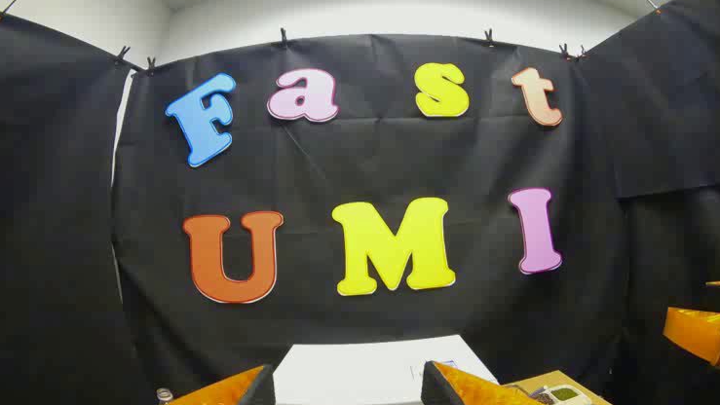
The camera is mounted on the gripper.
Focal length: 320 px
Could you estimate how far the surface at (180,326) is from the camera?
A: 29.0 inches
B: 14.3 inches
A
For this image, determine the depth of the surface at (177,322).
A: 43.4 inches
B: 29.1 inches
B
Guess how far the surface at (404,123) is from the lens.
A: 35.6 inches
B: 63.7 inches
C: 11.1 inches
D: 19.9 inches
A
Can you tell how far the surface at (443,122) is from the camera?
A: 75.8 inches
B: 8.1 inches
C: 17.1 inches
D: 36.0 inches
D
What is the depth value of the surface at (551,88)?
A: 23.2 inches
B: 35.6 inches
B
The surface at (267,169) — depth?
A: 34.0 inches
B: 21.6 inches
A
